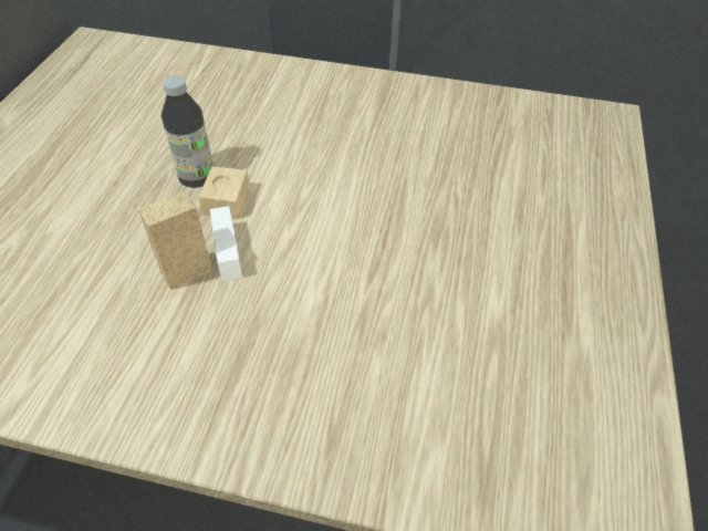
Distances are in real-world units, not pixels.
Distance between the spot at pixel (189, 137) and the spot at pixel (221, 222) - 14.0 centimetres
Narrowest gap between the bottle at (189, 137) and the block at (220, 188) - 1.0 centimetres
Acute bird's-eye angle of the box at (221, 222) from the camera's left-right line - 76°
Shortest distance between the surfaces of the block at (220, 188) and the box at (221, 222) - 1.4 centimetres
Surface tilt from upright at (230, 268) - 0°
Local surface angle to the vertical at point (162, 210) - 90°
